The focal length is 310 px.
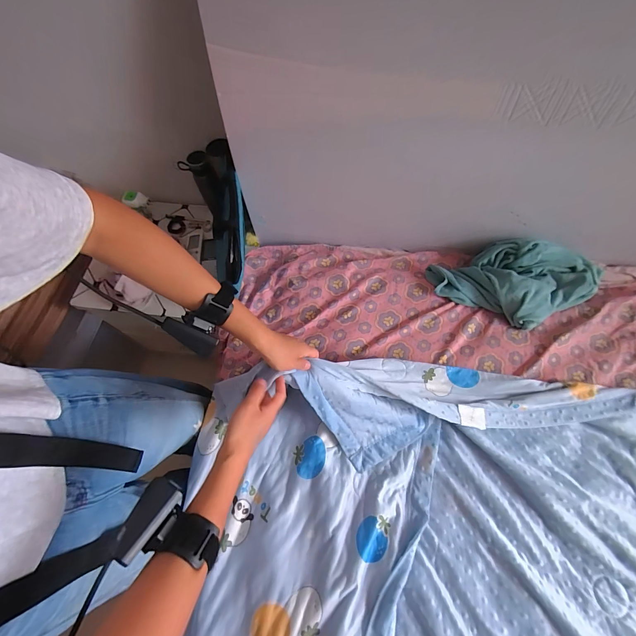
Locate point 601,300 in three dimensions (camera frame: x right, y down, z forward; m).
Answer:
(0.672, -0.041, 0.736)

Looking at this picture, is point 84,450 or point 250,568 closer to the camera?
point 84,450

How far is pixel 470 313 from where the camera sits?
73.4 cm

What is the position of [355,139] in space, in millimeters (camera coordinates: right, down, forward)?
(85, -401, 698)

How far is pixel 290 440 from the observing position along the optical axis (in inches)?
25.68

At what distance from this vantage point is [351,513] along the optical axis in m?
0.582

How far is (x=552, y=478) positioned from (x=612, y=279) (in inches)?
20.51

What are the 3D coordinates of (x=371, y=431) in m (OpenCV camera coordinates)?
(0.107, 0.228, 0.620)

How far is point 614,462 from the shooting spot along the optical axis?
0.595m

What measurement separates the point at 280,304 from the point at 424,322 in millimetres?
357

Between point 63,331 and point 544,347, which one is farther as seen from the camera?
point 63,331

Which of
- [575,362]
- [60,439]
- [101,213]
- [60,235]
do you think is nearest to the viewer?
[60,235]

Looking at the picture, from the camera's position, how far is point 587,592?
20.69 inches

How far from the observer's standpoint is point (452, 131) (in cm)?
63.4

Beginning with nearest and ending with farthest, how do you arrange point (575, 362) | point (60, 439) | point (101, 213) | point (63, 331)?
point (101, 213), point (60, 439), point (575, 362), point (63, 331)

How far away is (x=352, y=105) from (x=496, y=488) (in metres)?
0.799

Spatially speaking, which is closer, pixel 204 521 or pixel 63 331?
pixel 204 521

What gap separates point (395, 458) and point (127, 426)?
490 mm

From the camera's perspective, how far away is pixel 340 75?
549mm

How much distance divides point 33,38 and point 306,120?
0.661 metres

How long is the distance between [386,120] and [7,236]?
0.675m

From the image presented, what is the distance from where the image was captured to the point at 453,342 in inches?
27.92

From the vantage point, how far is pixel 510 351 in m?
0.691
